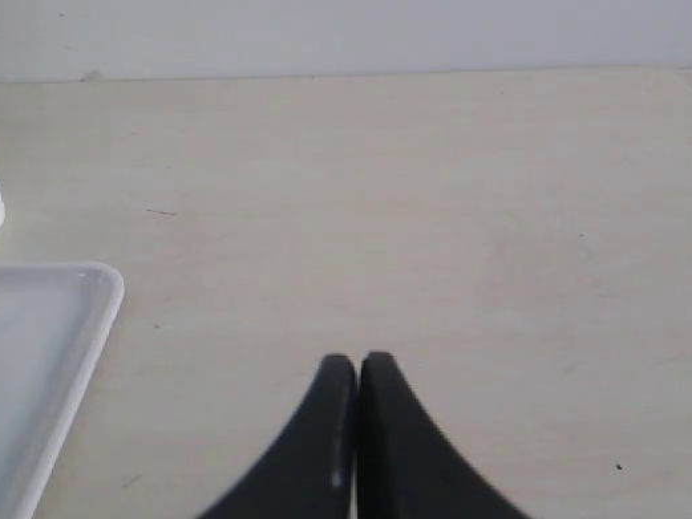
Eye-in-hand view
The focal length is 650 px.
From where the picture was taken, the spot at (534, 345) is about 0.344 m away.
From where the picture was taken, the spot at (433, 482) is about 0.077 m away.
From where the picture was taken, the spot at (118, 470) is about 0.296 m away.
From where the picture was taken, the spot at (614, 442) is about 0.298 m away.
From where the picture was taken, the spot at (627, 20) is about 0.594 m away.
